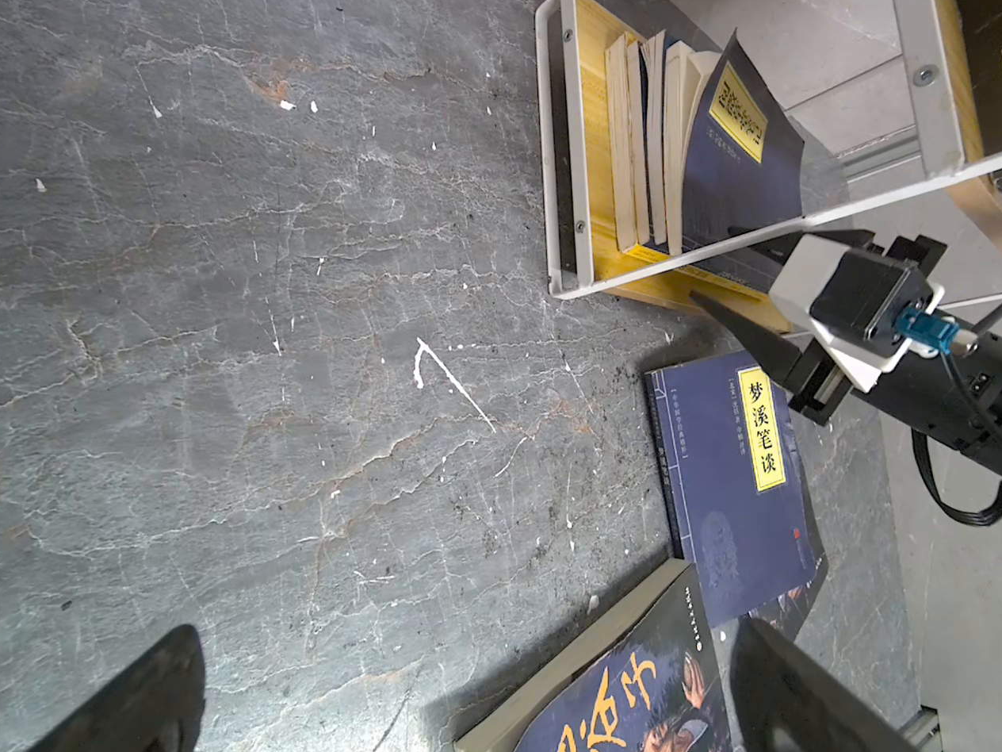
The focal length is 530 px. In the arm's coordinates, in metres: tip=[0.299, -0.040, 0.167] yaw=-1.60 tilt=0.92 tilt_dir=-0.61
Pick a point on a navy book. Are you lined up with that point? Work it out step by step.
Navy book: at (728, 450)
Spot straight below the gripper: (238, 575)
Error right in the picture ≈ 0.350 m
Error up in the picture ≈ 0.063 m
Picture right, in the arm's axes = (cos(yaw), sin(yaw)) = (cos(-1.60), sin(-1.60)) = (-0.029, -1.000)
Picture up, in the arm's axes = (-sin(yaw), cos(yaw)) = (1.000, -0.029)
Move = error right × picture right + error up × picture up = 0.350 × (-0.029, -1.000) + 0.063 × (1.000, -0.029) = (0.053, -0.352) m
Goal = tip + move = (0.299, -0.040) + (0.053, -0.352) = (0.352, -0.392) m
Length of the move = √(0.053² + (-0.352)²) = 0.356 m
Lined up (within 0.02 m)? 0.356 ≥ 0.02, so no
